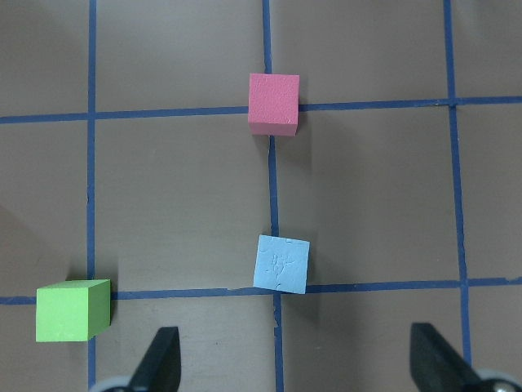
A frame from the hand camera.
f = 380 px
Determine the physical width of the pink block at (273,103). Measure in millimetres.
Approximately 58 mm.
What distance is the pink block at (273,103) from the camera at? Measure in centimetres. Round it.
About 44 cm from the camera.
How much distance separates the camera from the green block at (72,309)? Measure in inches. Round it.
Approximately 17 in.
